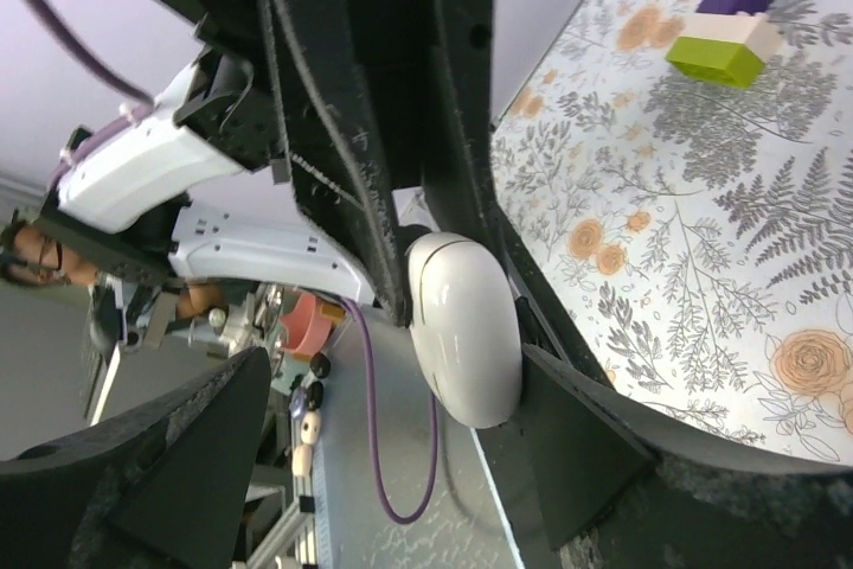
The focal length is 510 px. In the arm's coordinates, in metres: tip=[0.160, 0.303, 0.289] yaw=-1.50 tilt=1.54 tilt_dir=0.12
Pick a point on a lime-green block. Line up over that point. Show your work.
Lime-green block: pixel (718, 62)
Where the gripper would land: (849, 490)
Gap right in the picture ~ 0.066 m (measured in the arm's xy plane; from this camera angle, the point appears left of the landing spot)
Gap up in the picture ~ 0.284 m
Picture right, in the arm's axes = (cos(yaw), sin(yaw)) = (cos(-1.50), sin(-1.50)) = (0.071, -0.997)
Picture up, in the arm's axes = (-sin(yaw), cos(yaw)) = (0.997, 0.071)
Move = gap right * picture right + gap up * picture up = 0.066 * (0.071, -0.997) + 0.284 * (0.997, 0.071) = (0.288, -0.046) m
Target = tip + move = (0.160, 0.303) + (0.288, -0.046) = (0.448, 0.257) m
Length of the move = sqrt(0.288**2 + (-0.046)**2) = 0.292 m
Lined up already (within 0.02 m)? 0.292 >= 0.02, so no
